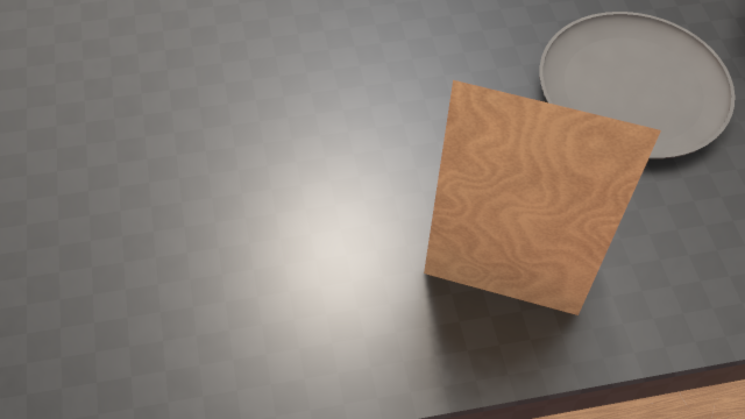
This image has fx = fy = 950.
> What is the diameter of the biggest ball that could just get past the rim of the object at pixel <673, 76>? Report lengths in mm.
131
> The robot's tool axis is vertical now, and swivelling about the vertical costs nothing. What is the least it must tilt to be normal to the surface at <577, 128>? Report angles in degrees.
90
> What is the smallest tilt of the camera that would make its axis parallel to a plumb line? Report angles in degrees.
34
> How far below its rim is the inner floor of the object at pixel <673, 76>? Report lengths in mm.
8
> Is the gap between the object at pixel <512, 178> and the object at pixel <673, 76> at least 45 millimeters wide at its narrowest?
yep
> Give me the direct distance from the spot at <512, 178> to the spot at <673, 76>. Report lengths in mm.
256
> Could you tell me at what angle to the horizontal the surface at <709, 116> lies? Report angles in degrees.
14
